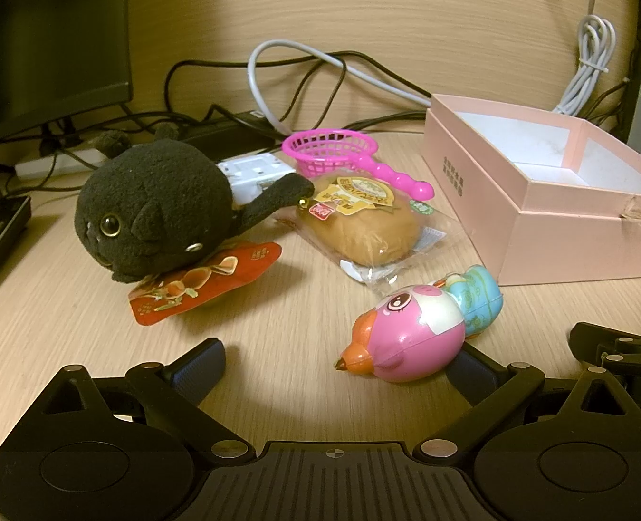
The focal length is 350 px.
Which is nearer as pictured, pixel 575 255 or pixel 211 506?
pixel 211 506

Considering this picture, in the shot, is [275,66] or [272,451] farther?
[275,66]

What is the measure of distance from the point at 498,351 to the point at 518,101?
12.89 inches

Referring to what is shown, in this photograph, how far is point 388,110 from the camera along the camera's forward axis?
370 mm

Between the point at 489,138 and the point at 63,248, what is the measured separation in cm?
39.0

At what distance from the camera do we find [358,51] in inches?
12.98

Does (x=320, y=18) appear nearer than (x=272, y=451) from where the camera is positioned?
No

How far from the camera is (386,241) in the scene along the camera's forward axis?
185mm

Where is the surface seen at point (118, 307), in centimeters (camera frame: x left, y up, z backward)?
(11.9, -2.8, -18.2)

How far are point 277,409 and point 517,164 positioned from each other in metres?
0.320

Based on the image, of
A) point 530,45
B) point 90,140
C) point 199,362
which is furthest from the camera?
point 90,140

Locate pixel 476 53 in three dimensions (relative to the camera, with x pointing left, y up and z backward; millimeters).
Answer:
(-169, 227, -312)

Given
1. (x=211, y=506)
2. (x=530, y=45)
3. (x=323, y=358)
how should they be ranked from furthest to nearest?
(x=530, y=45)
(x=323, y=358)
(x=211, y=506)

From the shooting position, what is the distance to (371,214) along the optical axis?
7.50 inches

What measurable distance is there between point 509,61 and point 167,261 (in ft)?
1.288

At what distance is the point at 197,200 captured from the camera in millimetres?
147

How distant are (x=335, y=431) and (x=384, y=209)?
4.76 inches

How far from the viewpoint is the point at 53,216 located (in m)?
0.271

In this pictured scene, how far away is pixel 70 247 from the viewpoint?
0.229 meters

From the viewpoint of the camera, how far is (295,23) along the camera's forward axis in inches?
12.44

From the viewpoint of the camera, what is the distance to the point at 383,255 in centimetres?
18.4

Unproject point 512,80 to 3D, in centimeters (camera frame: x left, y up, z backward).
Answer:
(-21.8, 20.6, -32.2)

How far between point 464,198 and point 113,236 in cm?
21.5
